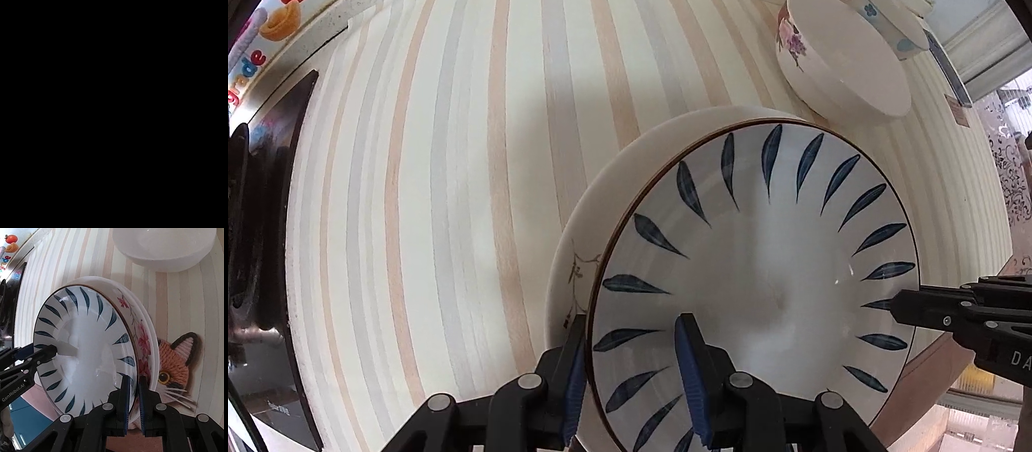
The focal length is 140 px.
- does the plain white bowl near [165, 238] sit closer to the lens than the floral plate near [145, 335] does
- no
- I want to know how far point [81, 266] is from the camera. In mm, please. Reply in plain English.
- Its depth is about 215 mm.
- Give me the depth of the cat-face mat near [176, 362]. In mm, please. Reply in plain English.
- It's roughly 139 mm from the lens.
